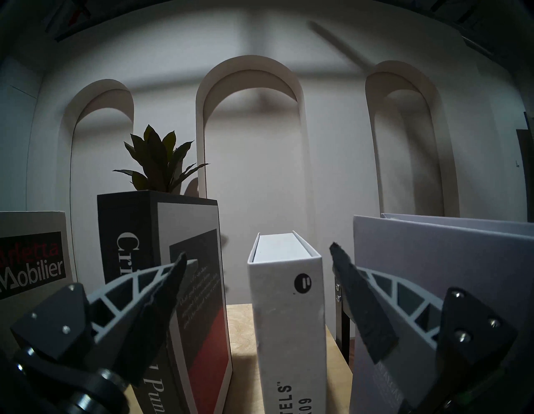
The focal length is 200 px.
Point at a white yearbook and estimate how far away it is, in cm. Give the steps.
Position in the image: (285, 303)
Opposite edges: (253, 325), (325, 321)
Size in the image = sqrt((325 - 253)^2 + (325 - 321)^2) = 72 px
Physical size ≈ 4.5 cm
Distance from the camera = focal length * physical size / size in the image = 200 * 4.5 / 72 = 12.5 cm
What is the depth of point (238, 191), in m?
1.606
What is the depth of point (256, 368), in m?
0.298
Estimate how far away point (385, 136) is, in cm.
164.1
